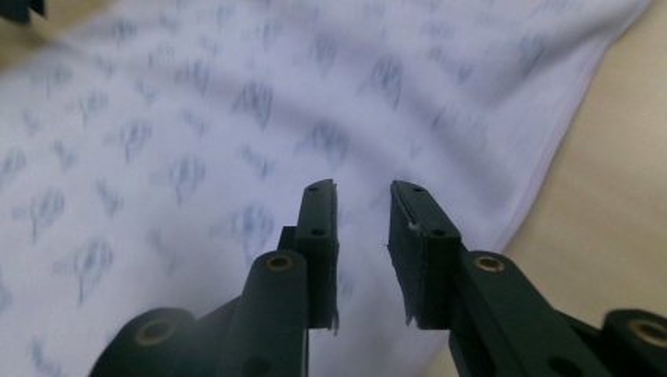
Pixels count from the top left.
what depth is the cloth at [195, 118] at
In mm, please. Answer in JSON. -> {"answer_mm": 201}
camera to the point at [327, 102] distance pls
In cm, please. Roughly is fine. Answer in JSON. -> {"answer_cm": 19}
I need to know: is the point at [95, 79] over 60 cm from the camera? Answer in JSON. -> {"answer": false}
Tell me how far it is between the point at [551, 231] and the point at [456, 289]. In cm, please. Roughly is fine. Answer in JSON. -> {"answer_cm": 10}
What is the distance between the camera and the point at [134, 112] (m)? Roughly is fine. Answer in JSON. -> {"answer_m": 0.21}
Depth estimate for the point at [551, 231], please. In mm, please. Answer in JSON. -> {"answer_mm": 144}
